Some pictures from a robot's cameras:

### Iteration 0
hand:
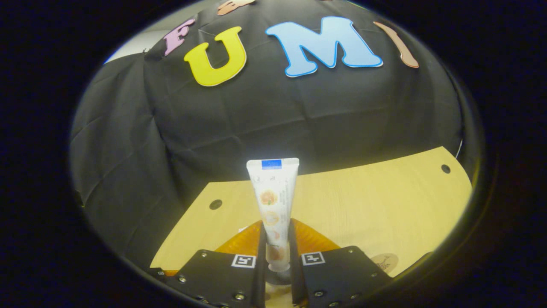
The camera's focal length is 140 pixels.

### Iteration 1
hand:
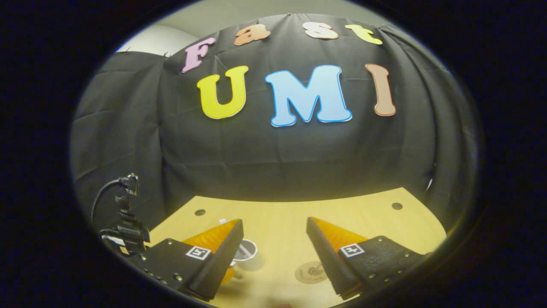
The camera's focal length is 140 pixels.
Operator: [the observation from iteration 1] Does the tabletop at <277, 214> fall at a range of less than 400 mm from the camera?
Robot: No
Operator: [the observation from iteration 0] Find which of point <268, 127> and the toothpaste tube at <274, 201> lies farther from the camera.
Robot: Point <268, 127>

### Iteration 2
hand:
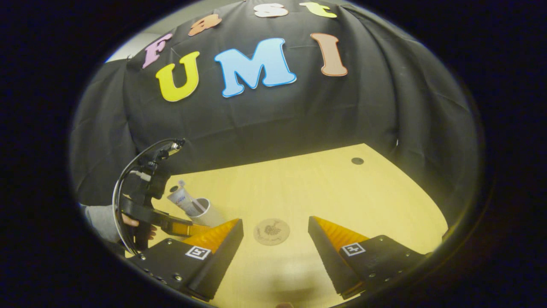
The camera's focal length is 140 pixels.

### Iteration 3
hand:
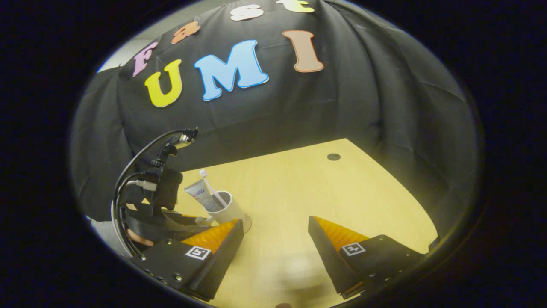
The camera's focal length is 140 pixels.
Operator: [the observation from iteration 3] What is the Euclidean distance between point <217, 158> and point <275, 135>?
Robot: 370 mm
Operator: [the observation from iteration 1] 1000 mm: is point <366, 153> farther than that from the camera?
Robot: No
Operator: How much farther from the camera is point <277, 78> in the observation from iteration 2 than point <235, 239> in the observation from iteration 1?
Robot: 421 mm
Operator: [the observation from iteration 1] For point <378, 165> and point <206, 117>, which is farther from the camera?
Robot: Point <206, 117>
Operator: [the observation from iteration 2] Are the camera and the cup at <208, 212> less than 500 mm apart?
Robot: Yes
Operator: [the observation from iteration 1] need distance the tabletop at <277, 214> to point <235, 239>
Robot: 421 mm
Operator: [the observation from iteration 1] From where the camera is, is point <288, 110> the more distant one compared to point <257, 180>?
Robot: No
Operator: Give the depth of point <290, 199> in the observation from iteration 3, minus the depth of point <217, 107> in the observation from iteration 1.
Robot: -277 mm
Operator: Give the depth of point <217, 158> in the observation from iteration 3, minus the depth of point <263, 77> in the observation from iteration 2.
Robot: 223 mm
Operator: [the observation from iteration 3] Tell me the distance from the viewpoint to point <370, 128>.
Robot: 583 mm
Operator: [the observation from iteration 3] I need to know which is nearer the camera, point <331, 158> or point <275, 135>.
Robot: Point <331, 158>
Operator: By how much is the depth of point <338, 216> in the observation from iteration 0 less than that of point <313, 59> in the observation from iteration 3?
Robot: 200 mm
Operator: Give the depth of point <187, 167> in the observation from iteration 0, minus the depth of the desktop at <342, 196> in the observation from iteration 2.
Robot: 363 mm
